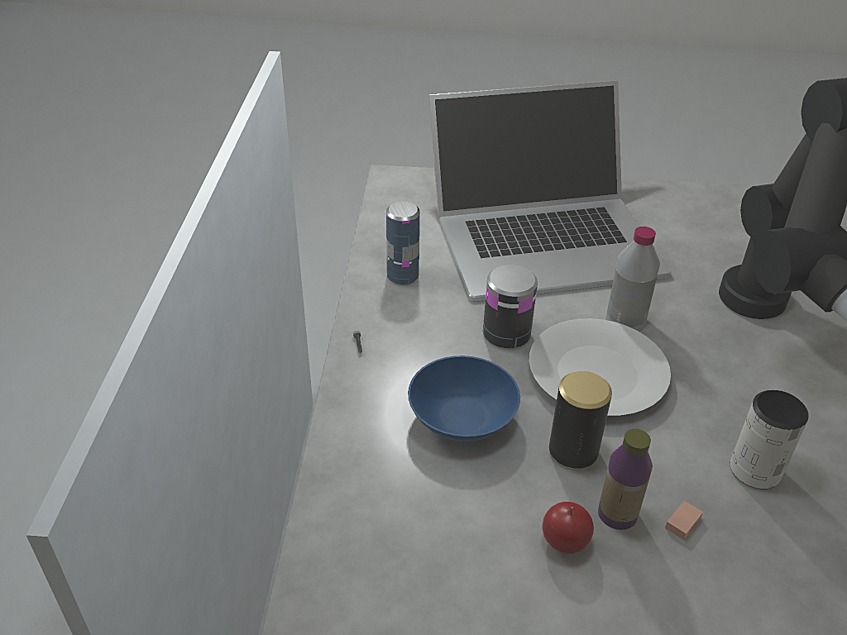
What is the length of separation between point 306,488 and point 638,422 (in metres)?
0.464

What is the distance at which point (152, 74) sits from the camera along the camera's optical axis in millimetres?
3607

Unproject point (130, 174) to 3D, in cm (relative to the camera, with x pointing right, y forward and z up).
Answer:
(-101.5, 301.0, 49.4)

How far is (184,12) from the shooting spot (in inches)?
162.09

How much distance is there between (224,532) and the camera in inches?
55.54

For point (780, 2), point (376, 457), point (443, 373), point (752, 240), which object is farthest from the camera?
point (780, 2)

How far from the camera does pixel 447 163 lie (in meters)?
1.547

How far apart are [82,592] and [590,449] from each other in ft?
2.028

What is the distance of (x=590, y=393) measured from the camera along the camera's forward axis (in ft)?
3.537

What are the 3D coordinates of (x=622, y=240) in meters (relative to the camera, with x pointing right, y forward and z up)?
(0.347, 1.518, 0.135)

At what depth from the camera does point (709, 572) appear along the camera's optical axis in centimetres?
102.7

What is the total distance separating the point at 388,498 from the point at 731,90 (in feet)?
10.009

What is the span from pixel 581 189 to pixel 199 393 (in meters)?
0.792

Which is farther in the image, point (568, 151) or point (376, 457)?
point (568, 151)

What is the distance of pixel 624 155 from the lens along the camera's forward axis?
317.4 centimetres

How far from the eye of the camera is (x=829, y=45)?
3868mm

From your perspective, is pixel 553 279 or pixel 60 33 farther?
pixel 60 33
